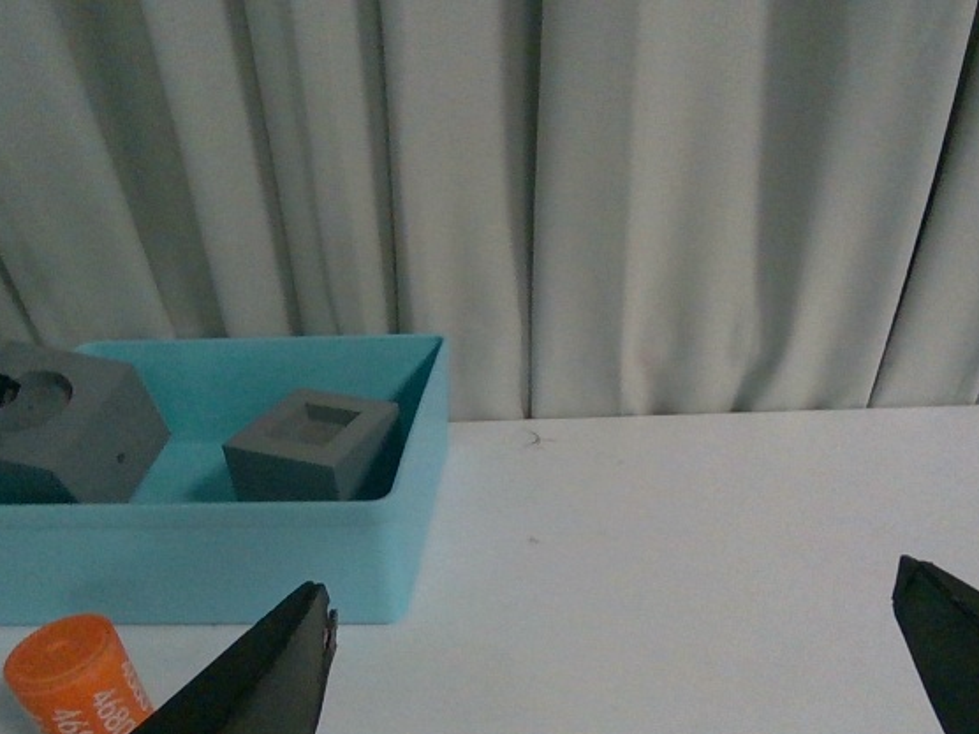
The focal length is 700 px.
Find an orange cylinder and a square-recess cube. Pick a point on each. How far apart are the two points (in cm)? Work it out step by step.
Orange cylinder: at (71, 673), depth ≈ 32.0 cm
Square-recess cube: at (309, 449), depth ≈ 47.3 cm
Gap across the image ≈ 11.7 cm
Depth gap = 47.3 - 32.0 = 15.3 cm
Straight-line distance = sqrt(gap across the image^2 + depth gap^2) = sqrt(11.7^2 + 15.3^2) = 19.3 cm
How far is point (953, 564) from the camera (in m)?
0.491
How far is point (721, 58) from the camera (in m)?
0.506
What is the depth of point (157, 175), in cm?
55.8
